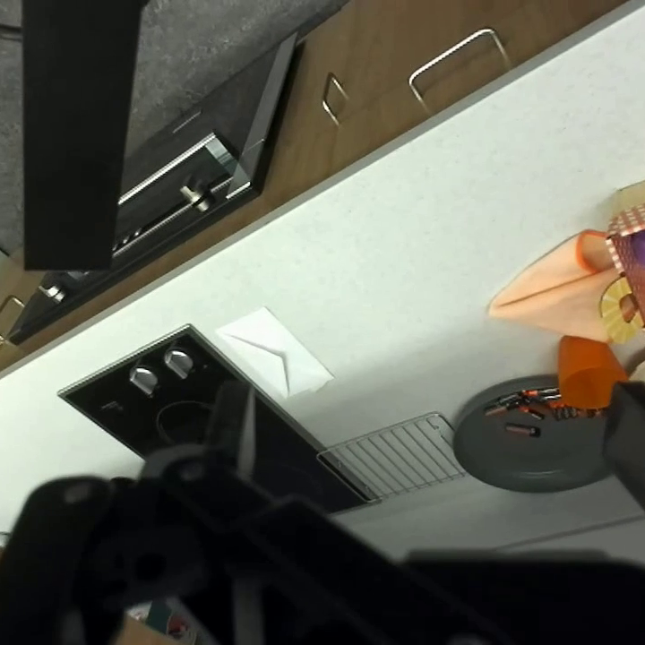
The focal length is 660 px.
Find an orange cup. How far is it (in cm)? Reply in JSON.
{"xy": [589, 367], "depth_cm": 76.5}
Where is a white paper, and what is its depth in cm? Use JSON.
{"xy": [270, 345], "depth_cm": 91.2}
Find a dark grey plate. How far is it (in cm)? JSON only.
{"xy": [519, 462], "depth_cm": 96.9}
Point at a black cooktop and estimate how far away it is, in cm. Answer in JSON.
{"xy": [296, 462], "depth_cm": 106.2}
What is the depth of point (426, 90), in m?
0.79
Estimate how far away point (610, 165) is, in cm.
67.8
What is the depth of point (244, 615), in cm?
9.9
